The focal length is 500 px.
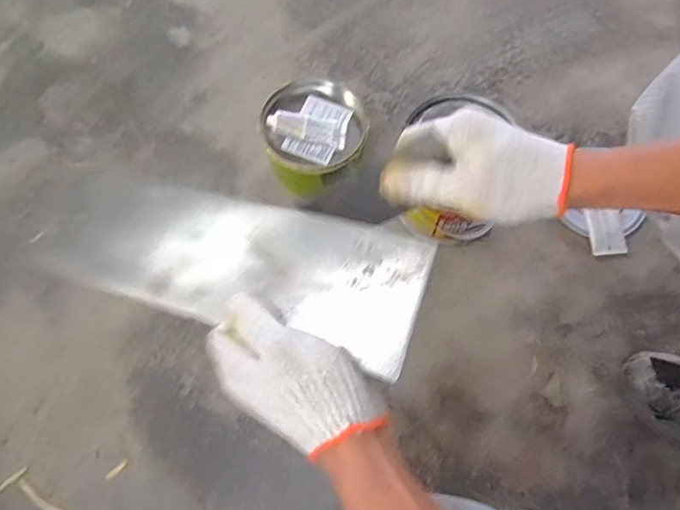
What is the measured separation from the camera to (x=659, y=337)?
2.222 ft

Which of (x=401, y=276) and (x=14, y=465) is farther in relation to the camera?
(x=14, y=465)

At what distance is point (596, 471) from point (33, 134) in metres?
0.982

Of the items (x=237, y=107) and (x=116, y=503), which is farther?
(x=237, y=107)

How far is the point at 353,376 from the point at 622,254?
57.9 centimetres

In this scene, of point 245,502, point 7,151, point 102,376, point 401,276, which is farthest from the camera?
point 7,151

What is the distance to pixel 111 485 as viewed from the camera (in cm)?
66.3

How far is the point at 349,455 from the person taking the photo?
289 millimetres

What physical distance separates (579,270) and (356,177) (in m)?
0.359

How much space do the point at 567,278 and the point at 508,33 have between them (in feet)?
1.479

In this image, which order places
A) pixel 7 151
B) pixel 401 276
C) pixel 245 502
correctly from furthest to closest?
pixel 7 151 → pixel 245 502 → pixel 401 276

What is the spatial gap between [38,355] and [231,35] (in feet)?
1.905

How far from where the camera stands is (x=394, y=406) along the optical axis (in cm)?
65.8

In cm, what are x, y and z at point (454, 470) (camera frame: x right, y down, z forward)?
(15.3, 28.5, 64.0)

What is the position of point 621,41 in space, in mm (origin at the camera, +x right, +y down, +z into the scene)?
(494, -371, 843)

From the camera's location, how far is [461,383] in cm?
67.6

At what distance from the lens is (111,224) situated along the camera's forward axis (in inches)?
17.20

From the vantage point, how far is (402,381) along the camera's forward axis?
667 millimetres

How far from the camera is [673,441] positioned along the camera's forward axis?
62.5cm

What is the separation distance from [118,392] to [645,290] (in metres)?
0.769

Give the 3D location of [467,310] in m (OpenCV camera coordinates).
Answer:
(0.185, 0.080, 0.701)

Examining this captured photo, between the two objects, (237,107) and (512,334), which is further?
(237,107)

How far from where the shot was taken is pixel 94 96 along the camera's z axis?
2.797 ft
